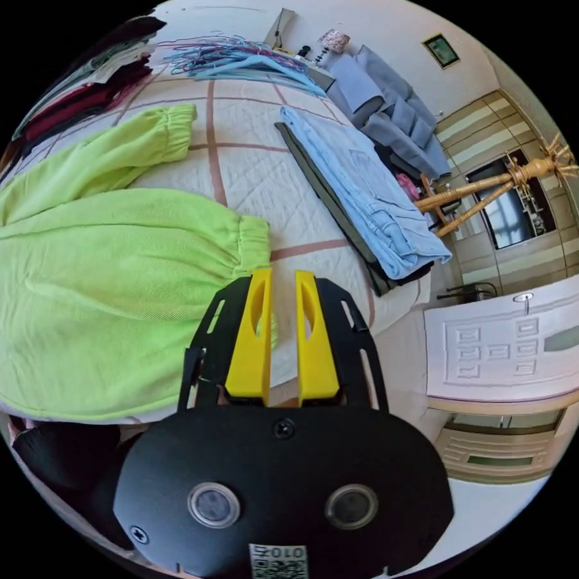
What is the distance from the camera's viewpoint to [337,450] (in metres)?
0.038

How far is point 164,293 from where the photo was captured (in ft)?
0.393

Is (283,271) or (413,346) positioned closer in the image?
(283,271)

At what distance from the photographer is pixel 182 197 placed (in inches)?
5.27

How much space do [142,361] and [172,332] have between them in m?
0.037

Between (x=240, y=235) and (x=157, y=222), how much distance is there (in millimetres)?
77

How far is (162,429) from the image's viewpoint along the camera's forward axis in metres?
0.038

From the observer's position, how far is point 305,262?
0.624 ft

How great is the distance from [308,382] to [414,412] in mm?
1782

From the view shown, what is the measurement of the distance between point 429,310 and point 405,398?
2.507 feet

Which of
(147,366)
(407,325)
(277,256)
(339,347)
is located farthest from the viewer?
(407,325)

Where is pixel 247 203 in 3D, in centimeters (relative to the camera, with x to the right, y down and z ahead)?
(-4.5, -9.2, 17.6)

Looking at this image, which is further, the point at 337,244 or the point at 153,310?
the point at 337,244

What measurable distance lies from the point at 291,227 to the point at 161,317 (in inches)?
6.13

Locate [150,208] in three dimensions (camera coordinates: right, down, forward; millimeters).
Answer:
(-123, -73, 120)

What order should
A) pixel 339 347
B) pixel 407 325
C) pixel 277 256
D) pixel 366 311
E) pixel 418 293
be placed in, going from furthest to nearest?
1. pixel 407 325
2. pixel 418 293
3. pixel 366 311
4. pixel 277 256
5. pixel 339 347

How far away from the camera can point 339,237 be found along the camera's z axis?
0.720ft

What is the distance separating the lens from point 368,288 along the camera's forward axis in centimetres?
22.3

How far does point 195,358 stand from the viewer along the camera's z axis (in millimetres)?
68

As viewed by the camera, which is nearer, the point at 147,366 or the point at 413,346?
the point at 147,366

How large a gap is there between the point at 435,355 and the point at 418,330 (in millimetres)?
288

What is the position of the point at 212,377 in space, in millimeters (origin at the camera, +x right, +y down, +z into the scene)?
(-31, 34, 61)

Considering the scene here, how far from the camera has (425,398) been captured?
3.802ft
